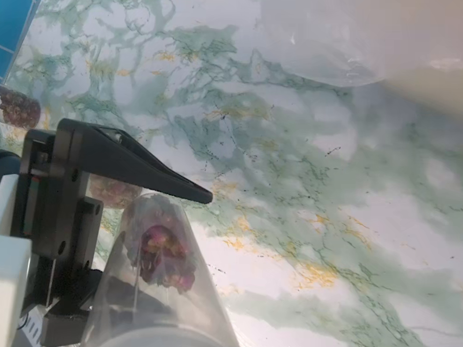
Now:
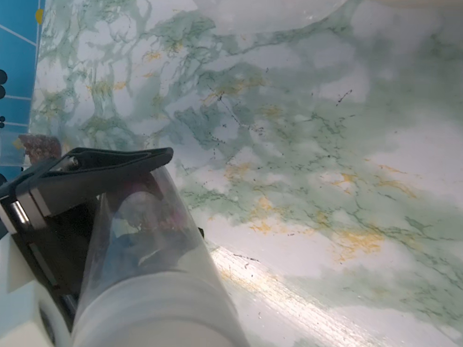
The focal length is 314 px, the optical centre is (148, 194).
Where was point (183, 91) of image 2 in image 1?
[188, 99]
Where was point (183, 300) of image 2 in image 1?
moved
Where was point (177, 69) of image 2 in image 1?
[187, 77]
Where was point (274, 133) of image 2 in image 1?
[266, 163]
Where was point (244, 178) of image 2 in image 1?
[229, 195]
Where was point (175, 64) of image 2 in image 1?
[186, 72]
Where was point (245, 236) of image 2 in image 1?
[218, 249]
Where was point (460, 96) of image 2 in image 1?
[421, 178]
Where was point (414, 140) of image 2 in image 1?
[379, 203]
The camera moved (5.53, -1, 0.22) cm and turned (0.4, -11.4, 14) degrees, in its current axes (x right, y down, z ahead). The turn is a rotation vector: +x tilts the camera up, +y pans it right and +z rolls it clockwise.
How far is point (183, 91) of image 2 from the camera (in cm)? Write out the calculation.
In image 1: (188, 99)
Lens distortion: small, but non-square pixels can throw off triangulation
Depth ≈ 36.3 cm
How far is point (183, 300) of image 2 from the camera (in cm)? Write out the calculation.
In image 1: it moved, so can't triangulate
Depth ≈ 8.0 cm
